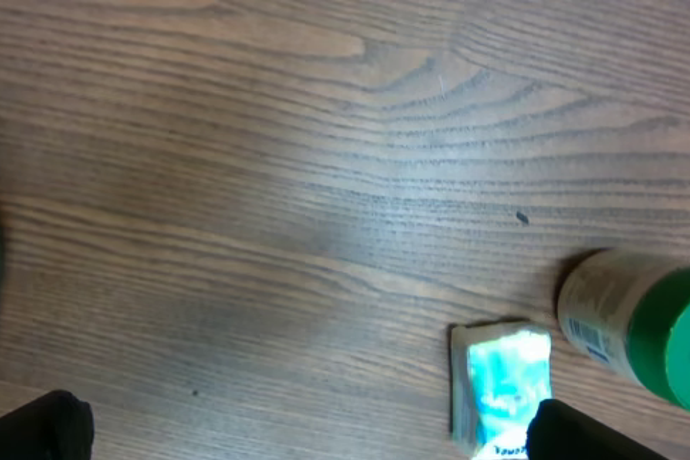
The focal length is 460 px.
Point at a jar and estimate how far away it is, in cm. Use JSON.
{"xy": [656, 313], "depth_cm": 20.0}
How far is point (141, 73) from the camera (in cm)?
25.0
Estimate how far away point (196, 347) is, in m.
0.273
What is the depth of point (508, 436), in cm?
25.2
